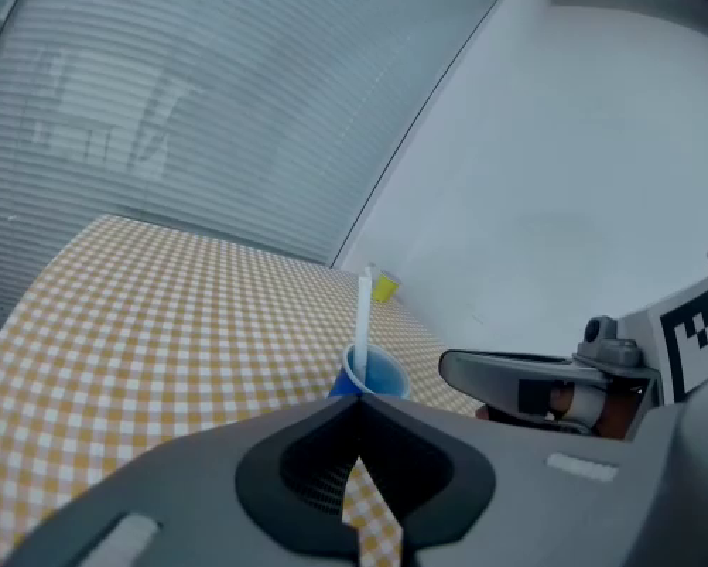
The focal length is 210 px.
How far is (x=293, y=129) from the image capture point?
1.392 feet

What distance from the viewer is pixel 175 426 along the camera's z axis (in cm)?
11.4

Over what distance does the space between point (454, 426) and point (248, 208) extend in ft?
1.81

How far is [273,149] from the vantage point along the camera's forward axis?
0.43 metres

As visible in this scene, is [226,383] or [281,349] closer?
[226,383]

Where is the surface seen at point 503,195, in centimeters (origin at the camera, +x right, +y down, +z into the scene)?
(46.4, -28.0, 56.4)

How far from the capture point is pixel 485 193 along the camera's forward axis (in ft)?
2.02

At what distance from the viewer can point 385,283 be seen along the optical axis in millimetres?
596

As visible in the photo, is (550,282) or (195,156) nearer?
(195,156)

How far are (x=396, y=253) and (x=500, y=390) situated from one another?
70.7cm

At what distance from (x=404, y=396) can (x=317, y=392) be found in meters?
0.10

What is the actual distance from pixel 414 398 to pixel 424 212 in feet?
2.11

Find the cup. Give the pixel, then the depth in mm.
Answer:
(376, 376), 218 mm

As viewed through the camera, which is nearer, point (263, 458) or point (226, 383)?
point (263, 458)

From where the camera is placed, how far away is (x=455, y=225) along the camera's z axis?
69.1cm

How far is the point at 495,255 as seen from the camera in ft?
1.88

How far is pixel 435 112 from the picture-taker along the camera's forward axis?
0.54 m

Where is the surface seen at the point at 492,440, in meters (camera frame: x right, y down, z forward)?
(0.043, 0.048, 0.049)
